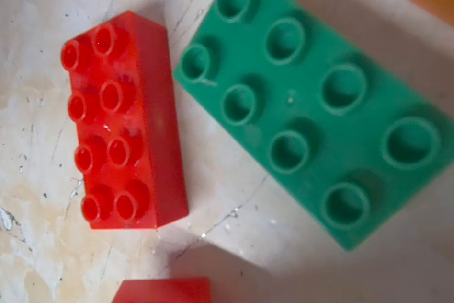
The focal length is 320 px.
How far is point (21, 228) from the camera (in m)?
0.18
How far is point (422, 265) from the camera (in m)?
0.08
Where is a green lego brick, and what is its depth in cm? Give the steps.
Location: (337, 128)
Edges: (196, 32), (413, 195)
Size in pixels = √((413 − 196)² + (195 − 32)²) = 271 px
Real size ≈ 6.3 cm
Depth = focal length × real size ÷ size in pixels = 320 × 6.3 ÷ 271 = 7.4 cm
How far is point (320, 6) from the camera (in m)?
0.09
